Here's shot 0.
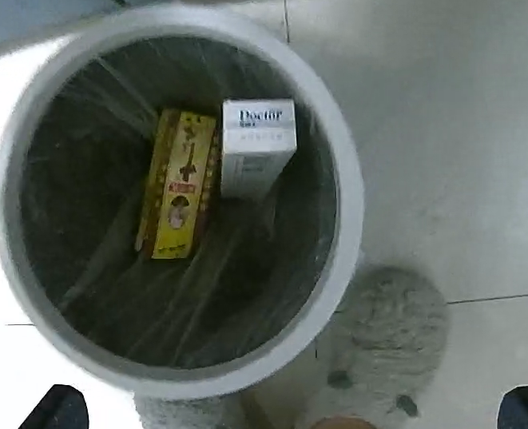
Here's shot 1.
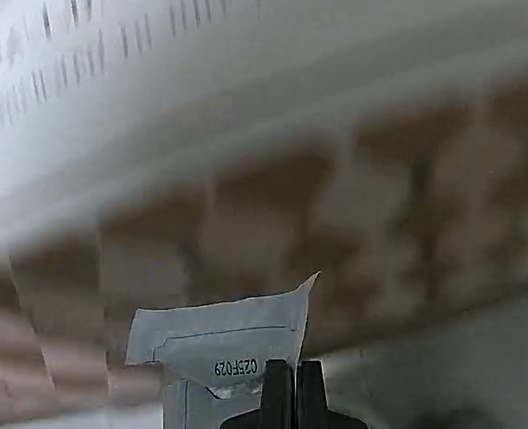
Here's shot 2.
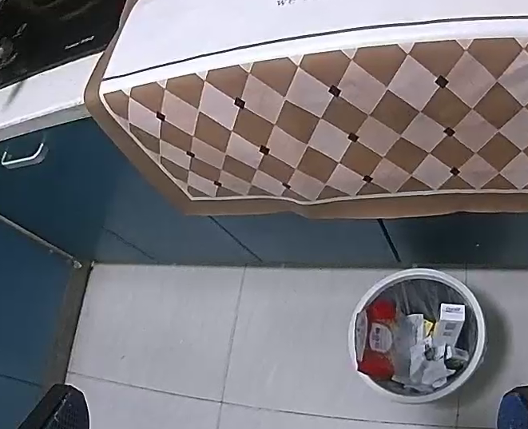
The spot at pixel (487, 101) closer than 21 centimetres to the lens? no
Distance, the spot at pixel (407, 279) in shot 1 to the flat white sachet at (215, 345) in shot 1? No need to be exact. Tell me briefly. Looks like 20 centimetres.
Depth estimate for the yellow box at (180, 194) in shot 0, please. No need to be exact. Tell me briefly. Roughly 41 centimetres.
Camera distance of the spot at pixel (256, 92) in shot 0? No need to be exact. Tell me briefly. Its depth is about 30 centimetres.
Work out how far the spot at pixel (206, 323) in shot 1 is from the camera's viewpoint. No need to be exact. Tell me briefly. I'd say 14 centimetres.
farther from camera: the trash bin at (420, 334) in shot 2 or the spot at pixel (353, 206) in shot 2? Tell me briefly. My answer is the trash bin at (420, 334) in shot 2.
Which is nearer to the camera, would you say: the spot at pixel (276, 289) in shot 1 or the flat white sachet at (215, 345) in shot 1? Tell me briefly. That's the flat white sachet at (215, 345) in shot 1.
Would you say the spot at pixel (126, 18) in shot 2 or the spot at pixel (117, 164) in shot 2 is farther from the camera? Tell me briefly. My answer is the spot at pixel (117, 164) in shot 2.
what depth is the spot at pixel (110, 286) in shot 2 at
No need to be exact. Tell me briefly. Maybe 148 centimetres.
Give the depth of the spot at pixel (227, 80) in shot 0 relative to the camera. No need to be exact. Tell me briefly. I'd estimate 31 centimetres.
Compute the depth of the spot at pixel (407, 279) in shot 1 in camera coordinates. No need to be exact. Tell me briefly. Estimated at 30 centimetres.
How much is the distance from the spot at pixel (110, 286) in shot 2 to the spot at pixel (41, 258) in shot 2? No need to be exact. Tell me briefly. Looks like 24 centimetres.
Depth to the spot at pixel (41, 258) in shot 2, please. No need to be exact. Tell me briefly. Roughly 136 centimetres from the viewpoint.
